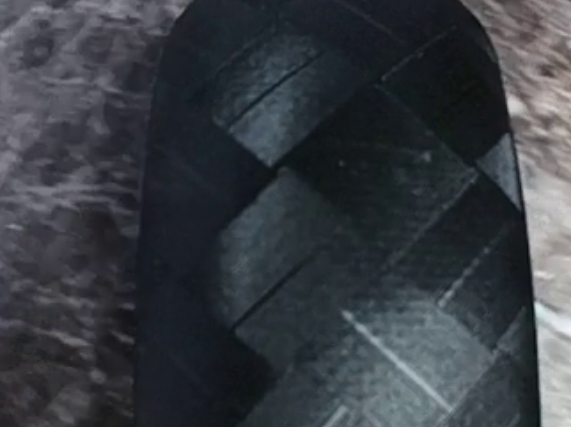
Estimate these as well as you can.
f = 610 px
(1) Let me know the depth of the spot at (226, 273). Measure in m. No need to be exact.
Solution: 0.08 m
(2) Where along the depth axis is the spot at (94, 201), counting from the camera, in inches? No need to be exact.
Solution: 5 in
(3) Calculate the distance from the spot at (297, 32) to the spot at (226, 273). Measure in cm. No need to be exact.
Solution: 4 cm
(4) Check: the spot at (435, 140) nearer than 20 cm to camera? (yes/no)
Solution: yes
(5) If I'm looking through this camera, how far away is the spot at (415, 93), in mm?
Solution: 90 mm
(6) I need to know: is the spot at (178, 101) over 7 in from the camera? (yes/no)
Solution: no
